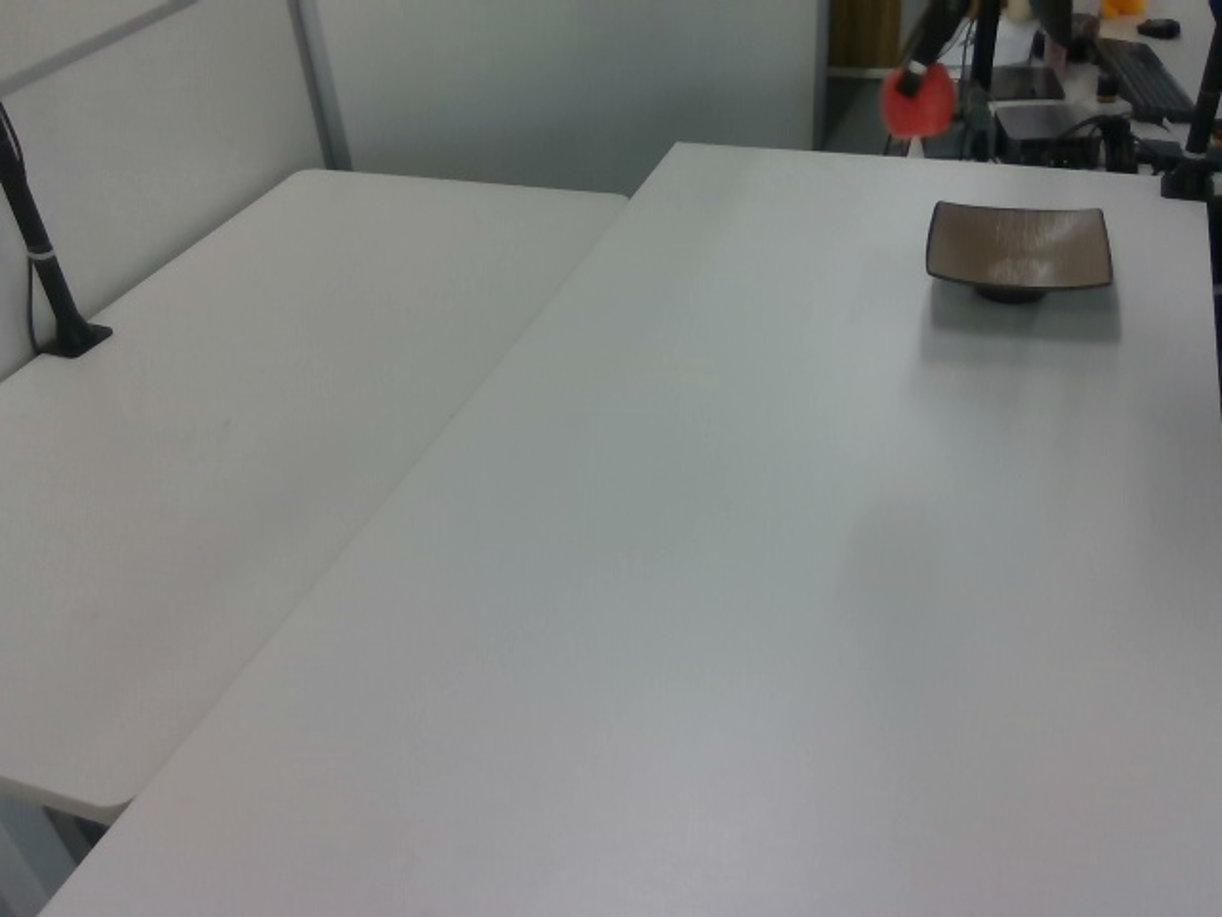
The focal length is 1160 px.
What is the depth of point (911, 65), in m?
1.20
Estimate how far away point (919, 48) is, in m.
1.17
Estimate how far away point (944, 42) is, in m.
1.15
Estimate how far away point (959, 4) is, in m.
1.14
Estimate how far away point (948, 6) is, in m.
1.13
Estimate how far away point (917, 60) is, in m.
1.19
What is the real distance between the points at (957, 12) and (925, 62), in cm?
6.3
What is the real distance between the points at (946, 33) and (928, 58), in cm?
3.0
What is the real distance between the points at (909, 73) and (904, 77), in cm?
1.1
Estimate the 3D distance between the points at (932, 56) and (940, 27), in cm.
2.8
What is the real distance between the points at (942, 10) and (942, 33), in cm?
2.3
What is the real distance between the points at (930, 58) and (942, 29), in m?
0.03
